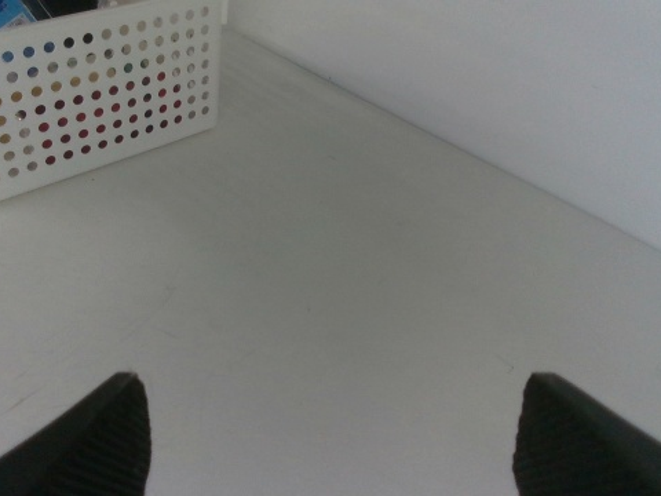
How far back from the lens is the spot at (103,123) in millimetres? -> 533
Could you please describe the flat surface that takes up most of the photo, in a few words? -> A plain, pale grey surface with faint marks
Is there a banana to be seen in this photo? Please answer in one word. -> No
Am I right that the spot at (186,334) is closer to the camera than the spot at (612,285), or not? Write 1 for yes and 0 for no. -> 1
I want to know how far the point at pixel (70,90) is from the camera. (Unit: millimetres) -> 492
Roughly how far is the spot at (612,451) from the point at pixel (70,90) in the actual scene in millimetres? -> 497
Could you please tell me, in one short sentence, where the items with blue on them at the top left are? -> They are in the white basket with round holes.
